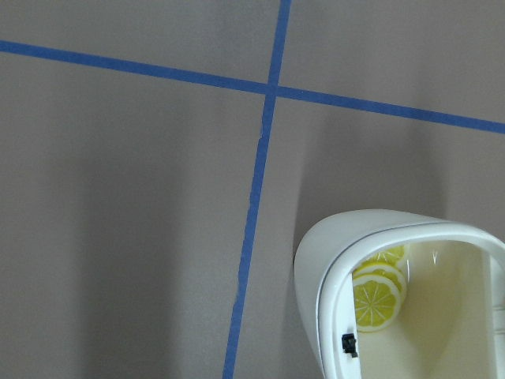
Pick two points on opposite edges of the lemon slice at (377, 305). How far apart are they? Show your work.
Actual size ≈ 5.4 cm
Edges: (375, 274), (379, 329)
Apparent size = √((379 − 375)² + (329 − 274)²) = 55 px
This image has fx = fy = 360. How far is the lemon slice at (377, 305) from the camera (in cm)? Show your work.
Depth = focal length × actual size ÷ apparent size = 360 × 5.4 ÷ 55 = 35.3 cm
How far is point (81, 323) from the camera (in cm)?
34.4
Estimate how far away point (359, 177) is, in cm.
35.2
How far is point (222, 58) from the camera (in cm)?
33.8
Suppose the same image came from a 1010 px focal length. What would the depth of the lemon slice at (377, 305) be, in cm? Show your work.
Depth = focal length × actual size ÷ apparent size = 1010 × 5.4 ÷ 55 = 99.2 cm
